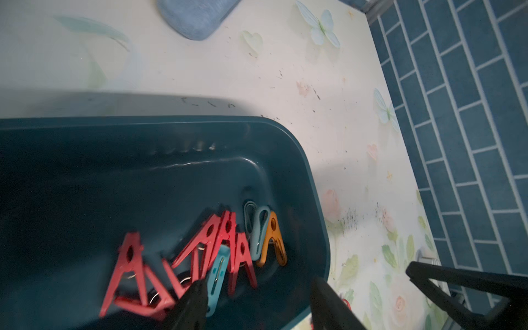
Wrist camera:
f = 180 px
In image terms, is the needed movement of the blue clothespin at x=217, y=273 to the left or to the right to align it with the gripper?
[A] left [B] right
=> B
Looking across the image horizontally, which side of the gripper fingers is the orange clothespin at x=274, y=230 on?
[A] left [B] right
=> B
